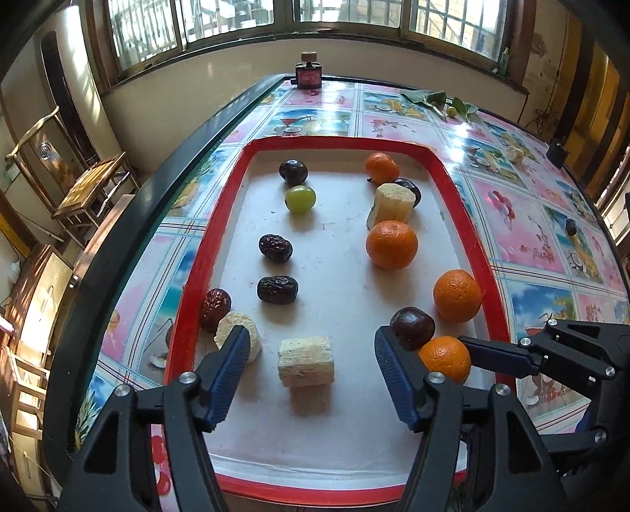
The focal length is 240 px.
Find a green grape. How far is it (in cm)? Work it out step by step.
Pixel: (300, 198)
Edges: (284, 199), (315, 199)
Size in pixels = 315 − 284 = 31 px
Physical size ≈ 2.5 cm
Depth = focal length × physical size ÷ size in pixels = 240 × 2.5 ÷ 31 = 19.4 cm
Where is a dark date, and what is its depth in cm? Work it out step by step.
Pixel: (274, 288)
Edges: (256, 290), (297, 290)
Size in pixels = 297 − 256 = 41 px
Physical size ≈ 2.6 cm
Depth = focal length × physical size ÷ size in pixels = 240 × 2.6 ÷ 41 = 15.2 cm
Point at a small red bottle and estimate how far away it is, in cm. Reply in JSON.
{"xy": [309, 70], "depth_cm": 38.6}
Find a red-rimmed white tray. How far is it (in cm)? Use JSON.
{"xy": [335, 445], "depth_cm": 11.0}
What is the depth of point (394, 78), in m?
0.891
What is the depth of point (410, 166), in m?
0.238
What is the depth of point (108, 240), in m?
0.195
